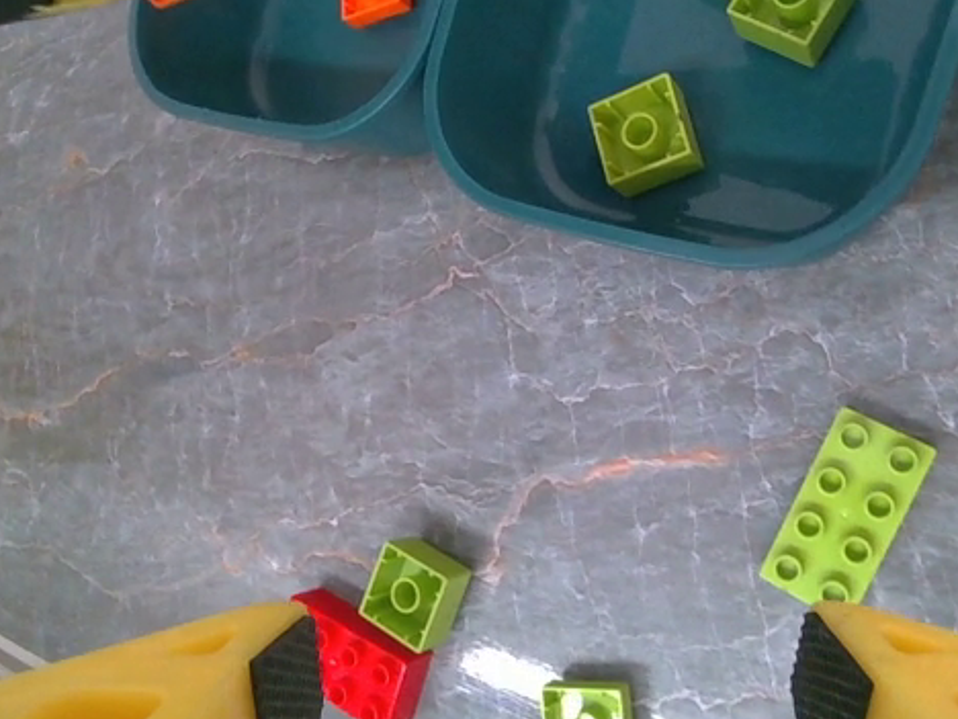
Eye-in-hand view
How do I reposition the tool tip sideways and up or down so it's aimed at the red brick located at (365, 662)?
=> Left 7.5 centimeters, then down 18.3 centimeters.
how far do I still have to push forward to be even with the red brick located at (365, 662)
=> 16.1 centimeters.
